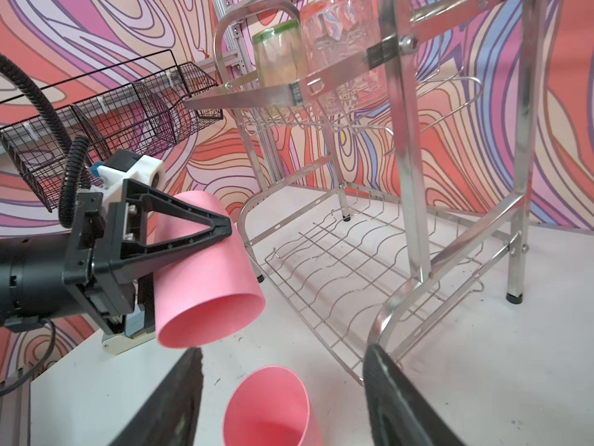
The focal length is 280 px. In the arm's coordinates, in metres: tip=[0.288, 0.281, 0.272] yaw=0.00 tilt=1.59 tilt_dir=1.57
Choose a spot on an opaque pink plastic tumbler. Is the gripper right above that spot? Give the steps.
Opaque pink plastic tumbler: at (206, 298)
Going straight down, the gripper lands: below the image
Gap right in the image ≈ -0.053 m
Gap up in the image ≈ 0.071 m
Image right, in the arm's axes = (cos(yaw), sin(yaw)) = (cos(0.00), sin(0.00)) = (1.000, 0.000)
Image up, in the arm's axes = (-sin(yaw), cos(yaw)) = (0.000, 1.000)
Move = gap right × image right + gap up × image up = -0.053 × (1.000, 0.000) + 0.071 × (0.000, 1.000) = (-0.053, 0.071) m
Goal = tip + move = (0.288, 0.281) + (-0.053, 0.071) = (0.235, 0.352) m
Distance to move = √((-0.053)² + 0.071²) = 0.089 m
Lined up (within 0.02 m)? 0.089 ≥ 0.02, so no
